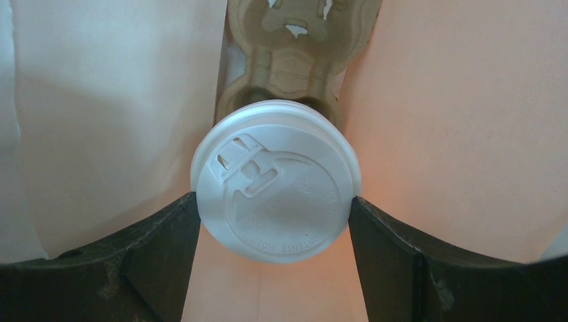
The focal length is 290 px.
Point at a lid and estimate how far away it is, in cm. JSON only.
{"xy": [276, 174], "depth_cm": 13.0}
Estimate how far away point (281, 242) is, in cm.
14.3
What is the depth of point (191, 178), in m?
0.135
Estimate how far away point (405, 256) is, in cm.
8.1
